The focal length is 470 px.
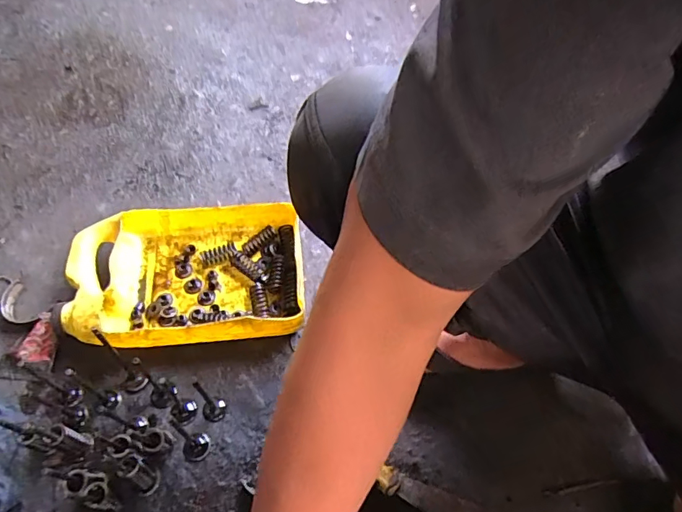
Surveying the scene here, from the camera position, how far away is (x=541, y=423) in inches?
22.53

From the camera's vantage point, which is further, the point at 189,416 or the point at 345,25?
the point at 345,25

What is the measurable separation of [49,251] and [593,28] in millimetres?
695

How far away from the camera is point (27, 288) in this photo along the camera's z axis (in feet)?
1.992

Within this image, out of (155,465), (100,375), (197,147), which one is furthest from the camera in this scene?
(197,147)

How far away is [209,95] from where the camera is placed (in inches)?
32.09

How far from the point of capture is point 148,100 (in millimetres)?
809

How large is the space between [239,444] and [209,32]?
0.766 m

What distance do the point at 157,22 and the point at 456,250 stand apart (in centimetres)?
93.7

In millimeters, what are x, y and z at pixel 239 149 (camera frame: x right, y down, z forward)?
(-166, -173, 759)

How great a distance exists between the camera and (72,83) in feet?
2.657

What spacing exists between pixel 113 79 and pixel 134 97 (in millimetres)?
64

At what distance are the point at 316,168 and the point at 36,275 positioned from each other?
52.9 centimetres

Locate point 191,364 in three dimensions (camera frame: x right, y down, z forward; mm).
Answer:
(-185, 133, 572)

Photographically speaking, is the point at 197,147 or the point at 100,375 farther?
the point at 197,147

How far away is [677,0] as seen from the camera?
0.137 metres

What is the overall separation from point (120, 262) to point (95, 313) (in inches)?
3.83

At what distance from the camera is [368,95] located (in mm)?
268

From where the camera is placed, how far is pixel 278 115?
817 mm

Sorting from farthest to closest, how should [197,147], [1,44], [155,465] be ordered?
[1,44] → [197,147] → [155,465]

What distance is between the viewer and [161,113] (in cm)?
79.5

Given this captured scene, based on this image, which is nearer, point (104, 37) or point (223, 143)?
point (223, 143)

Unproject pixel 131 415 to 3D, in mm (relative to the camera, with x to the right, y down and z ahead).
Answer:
(-247, 187, 544)
